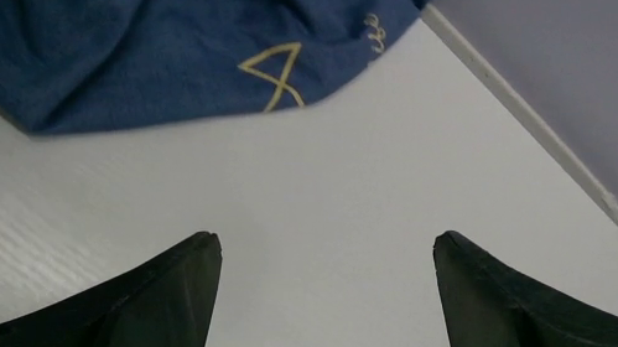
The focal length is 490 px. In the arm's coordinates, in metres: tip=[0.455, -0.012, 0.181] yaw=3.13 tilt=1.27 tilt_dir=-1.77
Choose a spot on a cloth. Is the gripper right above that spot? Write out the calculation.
Cloth: at (110, 8)
Spot straight below the gripper: (195, 293)
Gap right in the picture ≈ -0.069 m
Gap up in the picture ≈ 0.139 m
Picture right, in the arm's axes = (cos(yaw), sin(yaw)) = (cos(3.13), sin(3.13)) = (-1.000, 0.012)
Picture up, in the arm's axes = (-sin(yaw), cos(yaw)) = (-0.012, -1.000)
Move = gap right × picture right + gap up × picture up = -0.069 × (-1.000, 0.012) + 0.139 × (-0.012, -1.000) = (0.067, -0.140) m
Goal = tip + move = (0.455, -0.012) + (0.067, -0.140) = (0.522, -0.152) m
Length of the move = √(0.067² + (-0.140)²) = 0.155 m
Lined up (within 0.02 m)? 0.155 ≥ 0.02, so no
